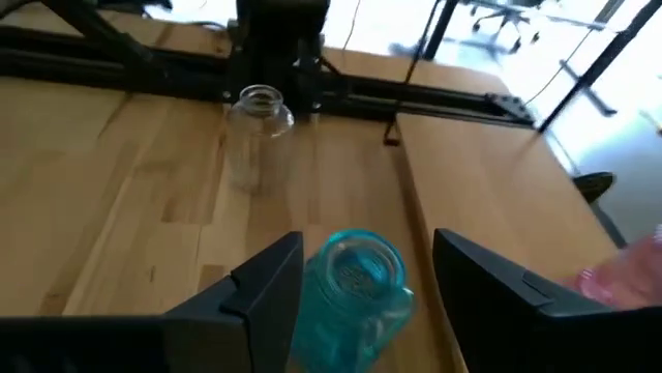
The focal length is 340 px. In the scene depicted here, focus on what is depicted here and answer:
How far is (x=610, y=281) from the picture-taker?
24.1 cm

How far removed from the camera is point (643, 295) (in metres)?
0.220

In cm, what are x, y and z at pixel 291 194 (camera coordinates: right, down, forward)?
(-4.8, 0.7, 35.0)

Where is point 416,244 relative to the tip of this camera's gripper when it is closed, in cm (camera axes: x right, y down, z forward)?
(7.0, 3.9, 23.1)

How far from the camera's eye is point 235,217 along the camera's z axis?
0.319m

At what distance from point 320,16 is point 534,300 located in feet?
1.199

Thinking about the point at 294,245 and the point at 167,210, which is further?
the point at 167,210

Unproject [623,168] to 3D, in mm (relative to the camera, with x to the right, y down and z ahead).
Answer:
(1805, -118, 2093)

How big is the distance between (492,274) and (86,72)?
0.482 meters

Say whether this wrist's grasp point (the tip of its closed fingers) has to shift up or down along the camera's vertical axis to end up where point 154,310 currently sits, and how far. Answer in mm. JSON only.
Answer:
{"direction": "down", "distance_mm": 75}

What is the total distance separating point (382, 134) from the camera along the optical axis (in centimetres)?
44.6

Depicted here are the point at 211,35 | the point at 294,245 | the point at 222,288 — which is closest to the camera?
the point at 222,288

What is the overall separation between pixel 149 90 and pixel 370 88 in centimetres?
28.7

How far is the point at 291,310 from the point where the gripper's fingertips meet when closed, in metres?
0.034

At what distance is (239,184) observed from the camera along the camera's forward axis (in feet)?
1.120

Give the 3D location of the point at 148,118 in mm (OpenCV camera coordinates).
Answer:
(-216, -78, 382)

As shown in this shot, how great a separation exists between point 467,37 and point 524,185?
306.6 centimetres

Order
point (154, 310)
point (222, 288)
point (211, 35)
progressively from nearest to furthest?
point (222, 288) < point (154, 310) < point (211, 35)

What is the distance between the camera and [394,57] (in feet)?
1.903

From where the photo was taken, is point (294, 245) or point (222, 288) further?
point (294, 245)

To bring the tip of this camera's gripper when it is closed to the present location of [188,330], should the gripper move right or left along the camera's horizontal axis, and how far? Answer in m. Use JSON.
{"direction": "left", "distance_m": 0.028}

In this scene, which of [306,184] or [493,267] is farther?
[306,184]

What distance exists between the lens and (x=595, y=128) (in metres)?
2.353

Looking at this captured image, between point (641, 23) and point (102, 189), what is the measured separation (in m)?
3.385

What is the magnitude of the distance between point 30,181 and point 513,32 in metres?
3.862

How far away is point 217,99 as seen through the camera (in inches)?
16.55

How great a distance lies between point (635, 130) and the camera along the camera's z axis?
96.21 inches
